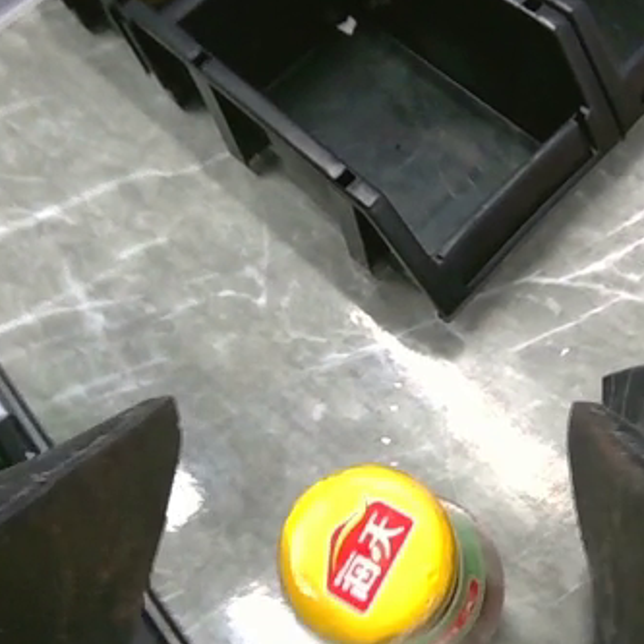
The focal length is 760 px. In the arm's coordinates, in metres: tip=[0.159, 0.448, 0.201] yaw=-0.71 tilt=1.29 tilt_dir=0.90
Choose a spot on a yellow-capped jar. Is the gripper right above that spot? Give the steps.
Yellow-capped jar: pixel (378, 567)
Spot straight below the gripper: (449, 548)
Error right in the picture ≈ 0.002 m
Error up in the picture ≈ -0.027 m
Picture right, in the arm's axes = (cos(yaw), sin(yaw)) = (cos(-0.71), sin(-0.71)) = (0.758, -0.652)
Picture up, in the arm's axes = (-sin(yaw), cos(yaw)) = (0.652, 0.758)
Move = error right · picture right + error up · picture up = 0.002 · (0.758, -0.652) + (-0.027) · (0.652, 0.758) = (-0.016, -0.022) m
Goal = tip + move = (0.159, 0.448) + (-0.016, -0.022) = (0.143, 0.426) m
Length of the move = √((-0.016)² + (-0.022)²) = 0.027 m
Lined up (within 0.02 m)? 0.027 ≥ 0.02, so no
